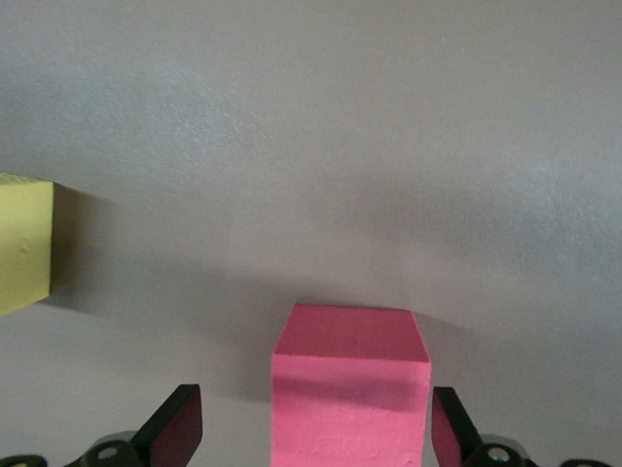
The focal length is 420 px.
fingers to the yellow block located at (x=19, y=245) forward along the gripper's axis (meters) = 0.036
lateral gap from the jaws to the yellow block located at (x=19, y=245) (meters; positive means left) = +0.142
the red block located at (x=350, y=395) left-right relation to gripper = right
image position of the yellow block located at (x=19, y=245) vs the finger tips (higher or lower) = higher
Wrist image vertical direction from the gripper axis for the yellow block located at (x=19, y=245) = up
